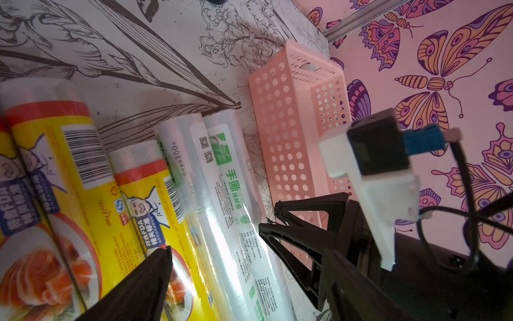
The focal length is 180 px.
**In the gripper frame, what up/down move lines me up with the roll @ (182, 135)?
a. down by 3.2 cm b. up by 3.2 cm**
b

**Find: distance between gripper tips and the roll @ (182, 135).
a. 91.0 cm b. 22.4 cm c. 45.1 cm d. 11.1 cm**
d

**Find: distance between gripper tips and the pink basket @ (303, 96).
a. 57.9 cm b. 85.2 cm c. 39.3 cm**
c

